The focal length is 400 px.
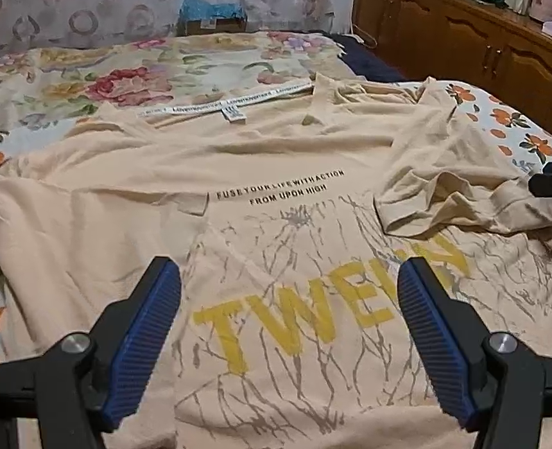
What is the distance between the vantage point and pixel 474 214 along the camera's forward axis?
0.276 m

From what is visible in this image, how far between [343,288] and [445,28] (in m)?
1.681

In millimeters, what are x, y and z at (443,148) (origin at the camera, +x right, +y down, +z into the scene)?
(160, -68, 347)

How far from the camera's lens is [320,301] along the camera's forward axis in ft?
0.749

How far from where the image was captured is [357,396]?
185mm

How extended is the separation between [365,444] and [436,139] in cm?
29.0

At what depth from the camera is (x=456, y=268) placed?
0.245m

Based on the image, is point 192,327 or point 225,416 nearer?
point 225,416

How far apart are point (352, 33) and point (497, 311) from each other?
2351mm

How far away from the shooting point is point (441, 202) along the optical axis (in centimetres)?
29.6

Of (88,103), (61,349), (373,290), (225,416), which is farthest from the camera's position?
(88,103)

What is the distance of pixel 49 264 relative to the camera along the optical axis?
0.226 m

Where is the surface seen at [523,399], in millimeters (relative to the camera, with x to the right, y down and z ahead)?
(46, 36, 60)

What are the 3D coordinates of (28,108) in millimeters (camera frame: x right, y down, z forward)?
(-682, -288, 892)

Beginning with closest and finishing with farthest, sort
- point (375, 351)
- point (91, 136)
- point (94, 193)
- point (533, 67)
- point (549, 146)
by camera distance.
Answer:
point (375, 351), point (94, 193), point (91, 136), point (549, 146), point (533, 67)

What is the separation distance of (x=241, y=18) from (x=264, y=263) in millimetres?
1829

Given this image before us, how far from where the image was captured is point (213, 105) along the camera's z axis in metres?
0.379

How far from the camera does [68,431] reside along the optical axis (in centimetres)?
5.6

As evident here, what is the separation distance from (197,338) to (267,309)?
0.043m

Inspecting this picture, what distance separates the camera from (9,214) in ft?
0.772

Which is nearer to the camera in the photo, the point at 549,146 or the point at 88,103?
the point at 549,146

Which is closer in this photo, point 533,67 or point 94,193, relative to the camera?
point 94,193

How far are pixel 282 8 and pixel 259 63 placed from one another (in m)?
1.012
